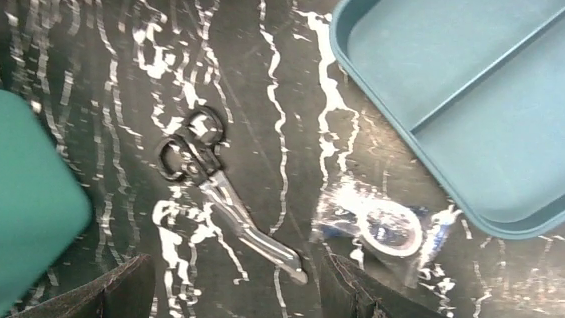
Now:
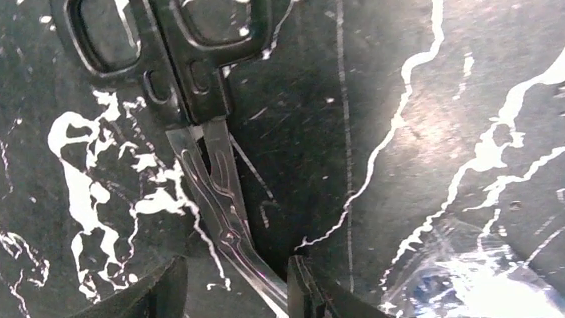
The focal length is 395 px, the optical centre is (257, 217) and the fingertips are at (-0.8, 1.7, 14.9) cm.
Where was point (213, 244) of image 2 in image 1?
[231, 247]
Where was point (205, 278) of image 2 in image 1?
[232, 276]
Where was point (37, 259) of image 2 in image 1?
[149, 298]
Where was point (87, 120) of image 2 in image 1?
[168, 201]
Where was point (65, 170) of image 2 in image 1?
[160, 232]
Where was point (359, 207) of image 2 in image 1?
[288, 197]
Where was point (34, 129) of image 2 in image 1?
[148, 214]
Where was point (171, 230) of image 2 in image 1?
[210, 248]
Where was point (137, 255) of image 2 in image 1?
[198, 272]
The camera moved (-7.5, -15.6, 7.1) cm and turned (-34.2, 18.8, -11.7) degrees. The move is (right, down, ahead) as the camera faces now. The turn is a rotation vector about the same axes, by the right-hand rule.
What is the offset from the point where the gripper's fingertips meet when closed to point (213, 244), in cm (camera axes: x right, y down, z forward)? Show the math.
Same point in image 1: (231, 247)
Lens distortion: small
Corrected for the turn = (231, 247) rotated by (34.2, -18.8, 11.7) degrees = (95, -44)
Shift in y = -44 - 244 = -288 px
Pixels from centre = -44 - 217 = -261 px
Depth = (focal length * move down - pixels from centre * move ahead) / shift = (395 * (-15.6) - (-261) * 7.1) / (-288) = (-6162 - (-1853.1)) / (-288) = -4308.9 / (-288) = 15.0 cm
Right of the camera = (x - centre x) * depth / focal length = (213 - 257) * 15.0 / 395 = -1.7 cm
Down from the camera = (y - centre y) * depth / focal length = (244 - 217) * 15.0 / 395 = 1.0 cm
Offset = (right, down, depth) - fingertips = (-1.7, 1.0, 15.0) - (-0.8, 1.7, 14.9) = (-0.9, -0.7, 0.1) cm
Is that point where the fingertips would close? maybe
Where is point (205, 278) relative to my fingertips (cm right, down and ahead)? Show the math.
Same point in image 1: (232, 276)
Lens distortion: small
Corrected for the turn = (232, 276) rotated by (34.2, -18.8, 11.7) degrees = (94, -4)
Shift in y = -4 - 278 = -282 px
Pixels from centre = -4 - 217 = -221 px
Depth = (focal length * move down - pixels from centre * move ahead) / shift = (395 * (-15.6) - (-221) * 7.1) / (-282) = (-6162 - (-1569.1)) / (-282) = -4592.9 / (-282) = 16.3 cm
Right of the camera = (x - centre x) * depth / focal length = (205 - 257) * 16.3 / 395 = -2.1 cm
Down from the camera = (y - centre y) * depth / focal length = (278 - 217) * 16.3 / 395 = 2.5 cm
Offset = (right, down, depth) - fingertips = (-2.1, 2.5, 16.3) - (-0.8, 1.7, 14.9) = (-1.3, 0.8, 1.4) cm
Is that point where the fingertips would close? maybe
